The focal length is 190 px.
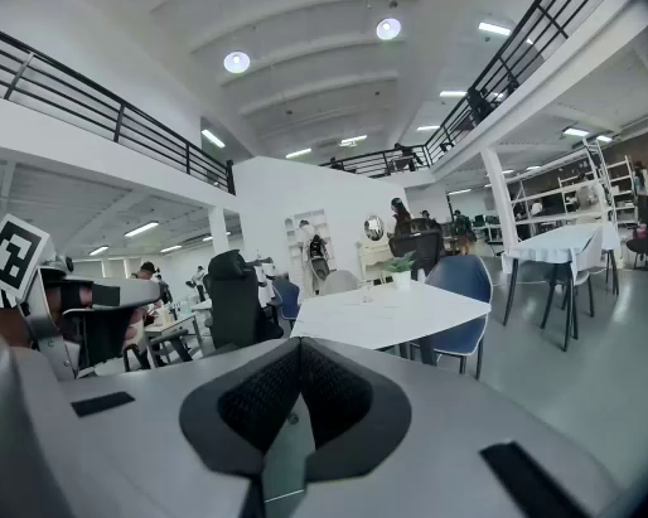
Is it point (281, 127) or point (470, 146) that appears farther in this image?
point (281, 127)

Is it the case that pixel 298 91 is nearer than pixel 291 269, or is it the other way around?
pixel 291 269

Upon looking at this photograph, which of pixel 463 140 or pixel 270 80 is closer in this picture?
pixel 463 140

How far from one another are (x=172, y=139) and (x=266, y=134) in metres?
4.58

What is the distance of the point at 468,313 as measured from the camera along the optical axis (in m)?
0.54

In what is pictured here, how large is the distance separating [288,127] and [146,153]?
5.52 m

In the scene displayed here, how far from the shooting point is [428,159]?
533.5cm

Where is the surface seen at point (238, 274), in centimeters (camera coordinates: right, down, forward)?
(-45.1, 8.5, 95.3)

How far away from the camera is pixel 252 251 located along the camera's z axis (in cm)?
418.3

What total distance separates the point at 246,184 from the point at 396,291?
4.38m

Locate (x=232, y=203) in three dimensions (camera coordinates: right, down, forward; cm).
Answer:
(-211.2, -128.5, 399.7)

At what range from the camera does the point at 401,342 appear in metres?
0.49

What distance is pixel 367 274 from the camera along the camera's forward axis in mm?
3743

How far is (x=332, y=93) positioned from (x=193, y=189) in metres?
5.43

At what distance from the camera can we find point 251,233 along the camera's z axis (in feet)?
13.71

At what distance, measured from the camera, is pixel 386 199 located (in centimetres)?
399.4

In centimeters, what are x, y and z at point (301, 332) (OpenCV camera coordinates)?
(-7.8, 27.2, 68.0)

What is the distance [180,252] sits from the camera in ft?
19.83

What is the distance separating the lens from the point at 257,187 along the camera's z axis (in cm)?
414.2

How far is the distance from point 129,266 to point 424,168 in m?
10.86

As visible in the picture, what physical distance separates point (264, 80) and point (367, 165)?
4.07 m

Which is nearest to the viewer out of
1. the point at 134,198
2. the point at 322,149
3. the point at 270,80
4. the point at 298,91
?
the point at 134,198

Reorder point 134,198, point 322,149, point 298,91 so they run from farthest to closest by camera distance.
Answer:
point 322,149, point 298,91, point 134,198
